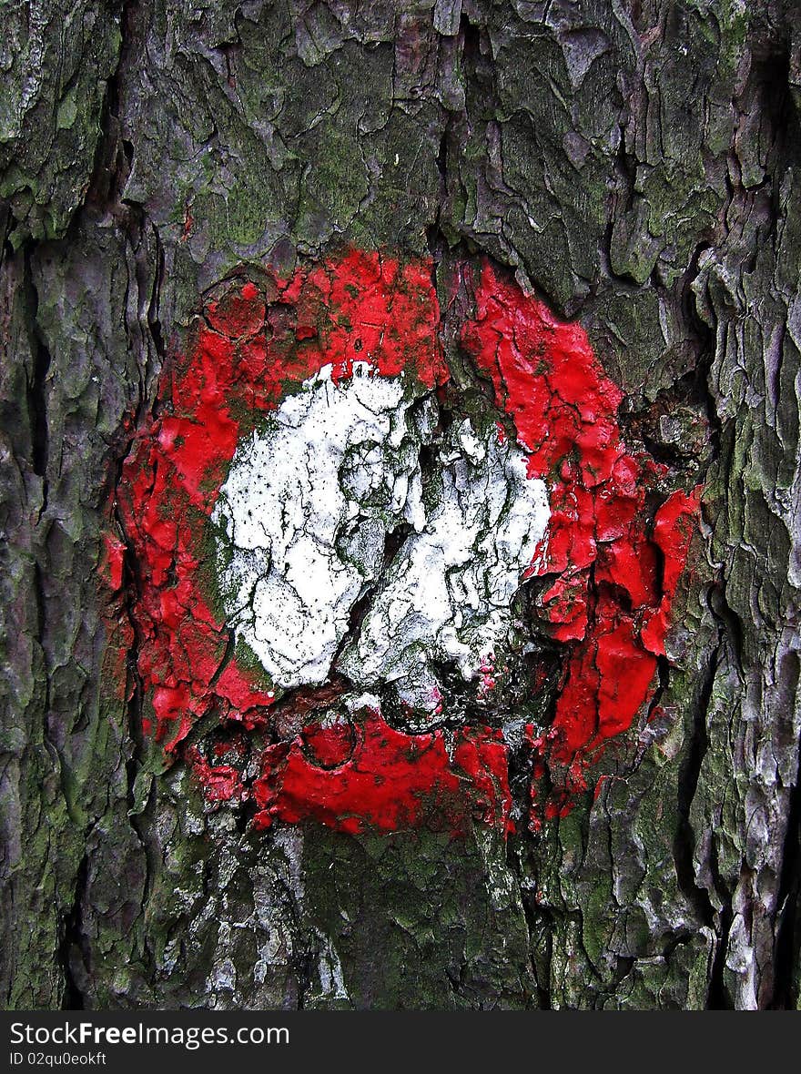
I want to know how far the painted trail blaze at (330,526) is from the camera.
about 8.7 inches

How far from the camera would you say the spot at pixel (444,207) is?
about 8.6 inches

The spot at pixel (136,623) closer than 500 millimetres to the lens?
yep

